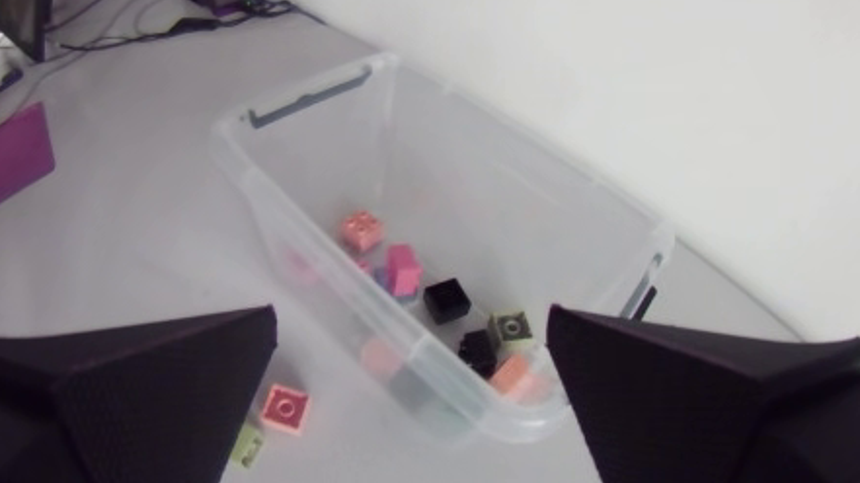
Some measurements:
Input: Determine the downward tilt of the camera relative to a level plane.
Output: Roughly 49 deg.
